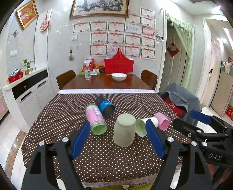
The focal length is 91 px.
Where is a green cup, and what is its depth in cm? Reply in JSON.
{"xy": [124, 130], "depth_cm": 25.6}
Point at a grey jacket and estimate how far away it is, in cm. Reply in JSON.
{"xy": [182, 95], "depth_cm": 67.5}
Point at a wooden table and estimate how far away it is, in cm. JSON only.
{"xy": [102, 83], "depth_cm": 84.8}
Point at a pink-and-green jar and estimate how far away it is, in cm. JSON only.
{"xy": [96, 122], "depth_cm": 30.6}
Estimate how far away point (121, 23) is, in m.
1.066
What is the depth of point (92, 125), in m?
0.303
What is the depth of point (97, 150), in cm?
26.8
